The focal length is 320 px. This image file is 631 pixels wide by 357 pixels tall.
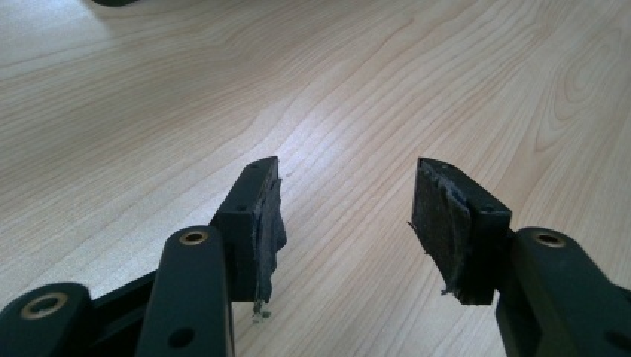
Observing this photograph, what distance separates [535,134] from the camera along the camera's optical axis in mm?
225

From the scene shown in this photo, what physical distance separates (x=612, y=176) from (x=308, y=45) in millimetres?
232

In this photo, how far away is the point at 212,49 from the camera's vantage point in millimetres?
178

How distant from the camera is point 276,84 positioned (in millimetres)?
180

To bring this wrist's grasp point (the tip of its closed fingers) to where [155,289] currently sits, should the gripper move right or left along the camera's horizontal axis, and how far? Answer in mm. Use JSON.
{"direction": "left", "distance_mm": 39}

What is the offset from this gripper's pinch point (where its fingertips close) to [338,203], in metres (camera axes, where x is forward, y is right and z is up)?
(0.048, 0.001, -0.010)

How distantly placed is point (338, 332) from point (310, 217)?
5.1 cm

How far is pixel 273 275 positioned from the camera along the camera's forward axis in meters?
0.136

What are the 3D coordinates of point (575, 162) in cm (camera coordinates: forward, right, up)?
(22.3, 18.1, 1.1)

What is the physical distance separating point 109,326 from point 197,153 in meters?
0.097

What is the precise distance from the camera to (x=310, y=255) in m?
0.145

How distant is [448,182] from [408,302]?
8.6cm

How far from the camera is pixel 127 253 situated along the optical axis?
0.125m

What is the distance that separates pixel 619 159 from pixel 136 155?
1.050 feet

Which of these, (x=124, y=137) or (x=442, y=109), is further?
(x=442, y=109)

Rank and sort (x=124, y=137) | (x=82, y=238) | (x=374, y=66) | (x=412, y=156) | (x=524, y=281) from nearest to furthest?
(x=524, y=281)
(x=82, y=238)
(x=124, y=137)
(x=412, y=156)
(x=374, y=66)

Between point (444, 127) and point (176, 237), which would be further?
point (444, 127)

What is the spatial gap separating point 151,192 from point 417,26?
216 millimetres

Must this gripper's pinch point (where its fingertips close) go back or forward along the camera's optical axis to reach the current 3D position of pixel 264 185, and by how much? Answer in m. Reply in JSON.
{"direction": "back", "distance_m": 0.023}

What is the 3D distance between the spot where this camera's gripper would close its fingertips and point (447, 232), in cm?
3.9

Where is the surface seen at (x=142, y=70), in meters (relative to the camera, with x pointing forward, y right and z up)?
(0.161, -0.087, 0.054)

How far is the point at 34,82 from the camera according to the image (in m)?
0.143

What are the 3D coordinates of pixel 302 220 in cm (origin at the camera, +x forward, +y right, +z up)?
(15.0, -0.6, -2.0)

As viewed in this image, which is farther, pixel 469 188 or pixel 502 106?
pixel 502 106

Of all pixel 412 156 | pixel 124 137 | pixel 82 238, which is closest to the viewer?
pixel 82 238

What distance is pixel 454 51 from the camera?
0.240 metres

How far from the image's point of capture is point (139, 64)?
162mm
